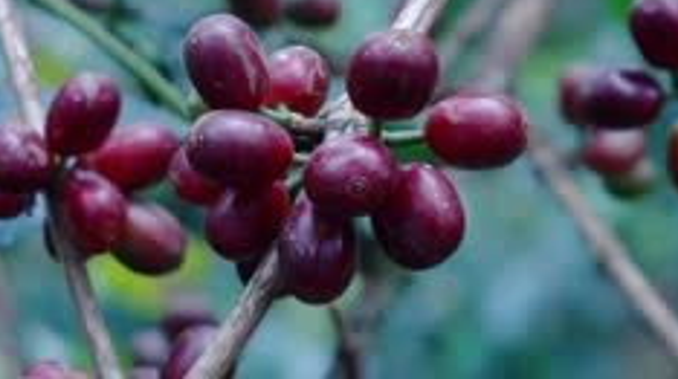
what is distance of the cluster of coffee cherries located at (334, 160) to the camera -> Roughly 32.2 cm
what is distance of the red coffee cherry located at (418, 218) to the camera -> Roughly 33.2 cm
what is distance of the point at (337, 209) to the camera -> Roughly 32.3 cm
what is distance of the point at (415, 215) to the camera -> Roughly 33.2 cm
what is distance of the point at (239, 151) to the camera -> Roughly 32.8 cm
